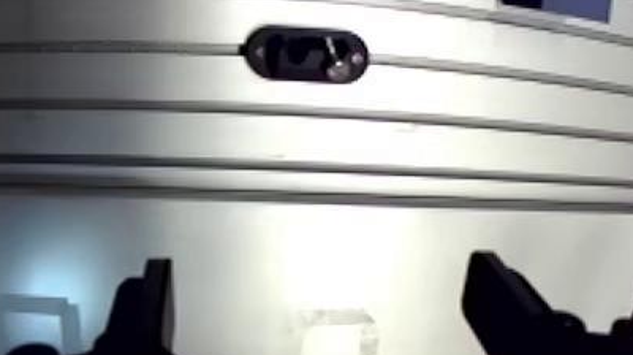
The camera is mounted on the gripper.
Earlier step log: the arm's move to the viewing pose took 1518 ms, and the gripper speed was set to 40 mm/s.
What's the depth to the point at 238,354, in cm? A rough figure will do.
58
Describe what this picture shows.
A gripper's two dark jaws are open over a pale, grooved surface, with a small black oval fixture holding a metallic piece lying further away.
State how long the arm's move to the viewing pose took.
The move to the viewing pose took 1518 ms.
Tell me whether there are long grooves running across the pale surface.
Yes, several long grooves run across the pale surface.
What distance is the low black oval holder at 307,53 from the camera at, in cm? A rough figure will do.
49
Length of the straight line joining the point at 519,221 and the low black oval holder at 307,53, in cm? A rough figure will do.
27
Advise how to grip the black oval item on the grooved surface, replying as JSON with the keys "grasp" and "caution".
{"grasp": "close the jaws across its narrower dimension, on the outer edges", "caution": "approach slowly and avoid knocking the shiny piece on it"}
